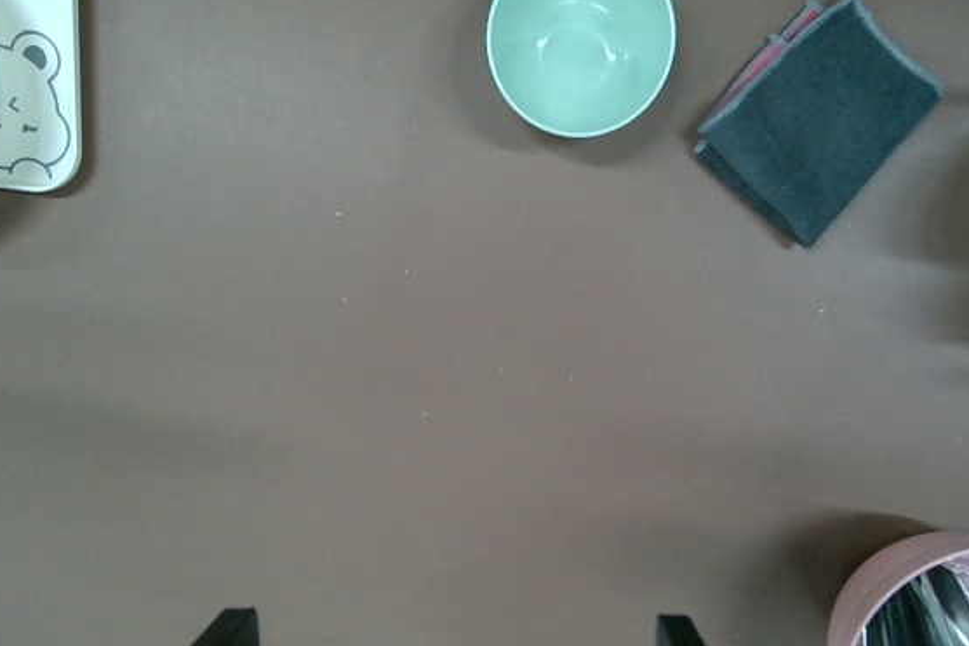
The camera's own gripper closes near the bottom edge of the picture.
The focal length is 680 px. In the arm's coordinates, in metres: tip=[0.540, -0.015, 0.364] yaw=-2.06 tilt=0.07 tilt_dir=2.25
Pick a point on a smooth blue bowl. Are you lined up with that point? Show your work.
Smooth blue bowl: at (581, 33)
Where the gripper would land: (500, 377)
Error right in the picture ≈ 0.059 m
Error up in the picture ≈ 0.244 m
Picture right, in the arm's axes = (cos(yaw), sin(yaw)) = (cos(-2.06), sin(-2.06)) = (-0.470, -0.883)
Picture up, in the arm's axes = (-sin(yaw), cos(yaw)) = (0.883, -0.470)
Move = error right × picture right + error up × picture up = 0.059 × (-0.470, -0.883) + 0.244 × (0.883, -0.470) = (0.188, -0.167) m
Target = tip + move = (0.540, -0.015) + (0.188, -0.167) = (0.728, -0.182) m
Distance to move = √(0.188² + (-0.167)²) = 0.251 m
Lined up (within 0.02 m)? 0.251 ≥ 0.02, so no
